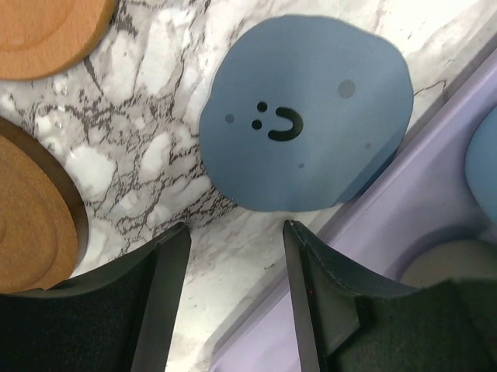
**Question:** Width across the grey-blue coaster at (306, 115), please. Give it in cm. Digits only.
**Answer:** 8.4

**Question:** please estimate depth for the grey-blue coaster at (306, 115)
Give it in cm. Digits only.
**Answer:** 12.6

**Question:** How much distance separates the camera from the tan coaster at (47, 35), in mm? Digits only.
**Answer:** 106

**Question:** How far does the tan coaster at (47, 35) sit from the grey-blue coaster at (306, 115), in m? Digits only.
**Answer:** 0.100

